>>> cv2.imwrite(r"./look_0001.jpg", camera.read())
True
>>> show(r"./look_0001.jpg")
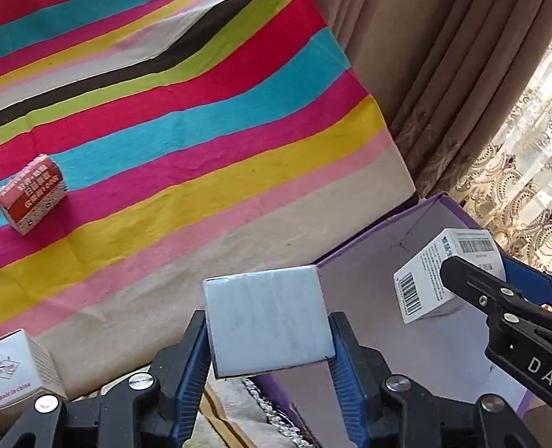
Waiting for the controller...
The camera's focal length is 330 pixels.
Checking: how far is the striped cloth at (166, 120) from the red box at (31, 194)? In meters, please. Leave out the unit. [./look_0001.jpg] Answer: 0.178
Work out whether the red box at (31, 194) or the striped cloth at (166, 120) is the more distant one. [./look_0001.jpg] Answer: striped cloth
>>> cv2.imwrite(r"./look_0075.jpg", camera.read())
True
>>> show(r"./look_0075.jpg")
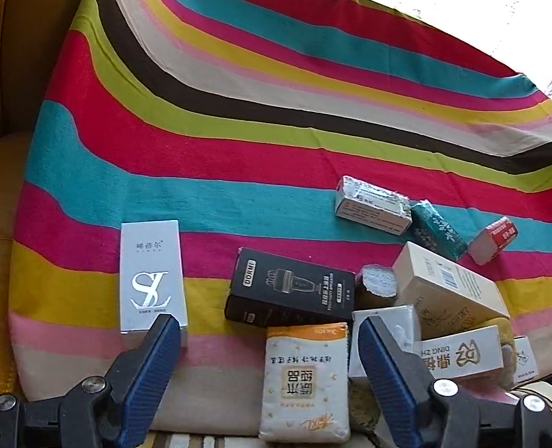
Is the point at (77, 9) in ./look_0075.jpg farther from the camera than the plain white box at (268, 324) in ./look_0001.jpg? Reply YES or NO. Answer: YES
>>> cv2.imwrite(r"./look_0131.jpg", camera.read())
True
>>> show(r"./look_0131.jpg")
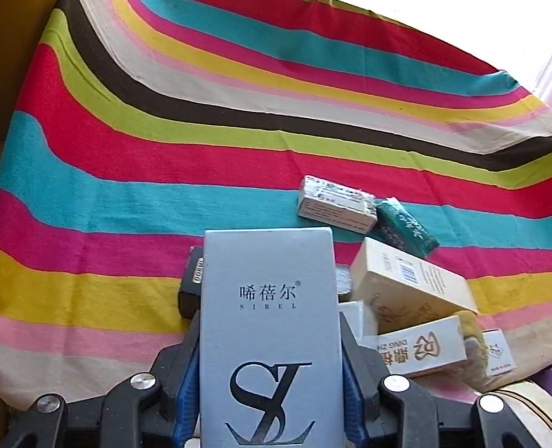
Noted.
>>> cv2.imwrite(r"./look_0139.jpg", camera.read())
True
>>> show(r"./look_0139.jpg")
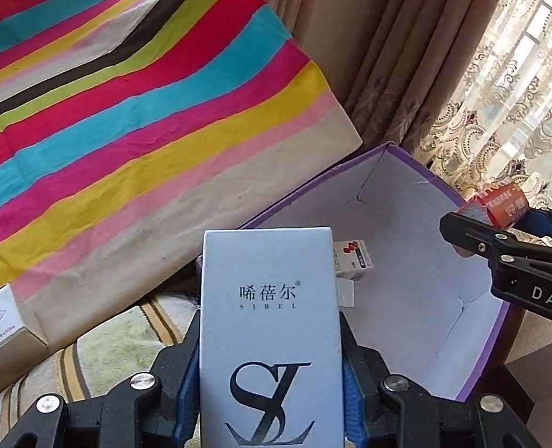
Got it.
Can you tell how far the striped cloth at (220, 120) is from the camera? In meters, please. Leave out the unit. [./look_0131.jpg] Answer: 0.392
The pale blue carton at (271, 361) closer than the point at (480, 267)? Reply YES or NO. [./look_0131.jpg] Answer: YES
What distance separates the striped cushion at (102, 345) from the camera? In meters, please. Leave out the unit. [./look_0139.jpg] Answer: 0.168
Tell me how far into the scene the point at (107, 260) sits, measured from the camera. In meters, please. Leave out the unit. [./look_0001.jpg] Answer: 0.225
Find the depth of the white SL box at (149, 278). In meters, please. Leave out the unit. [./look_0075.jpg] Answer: 0.192
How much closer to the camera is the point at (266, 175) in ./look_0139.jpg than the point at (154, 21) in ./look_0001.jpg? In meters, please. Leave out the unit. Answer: 0.121
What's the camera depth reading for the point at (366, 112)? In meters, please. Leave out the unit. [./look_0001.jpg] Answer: 0.382
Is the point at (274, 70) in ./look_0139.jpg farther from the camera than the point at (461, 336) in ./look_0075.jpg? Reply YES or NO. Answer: YES
